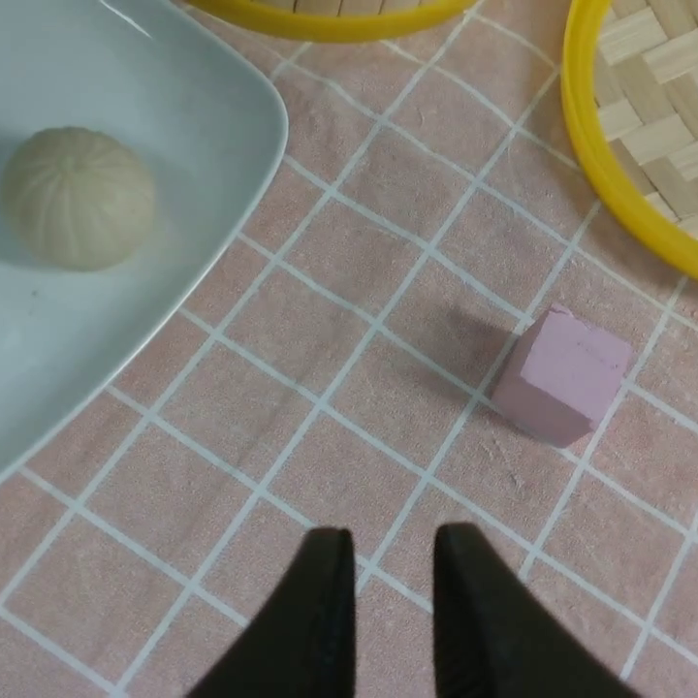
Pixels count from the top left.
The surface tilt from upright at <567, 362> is 90 deg.
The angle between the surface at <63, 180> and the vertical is 79 deg.
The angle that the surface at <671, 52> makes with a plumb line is 79 deg.
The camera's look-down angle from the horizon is 67 deg.
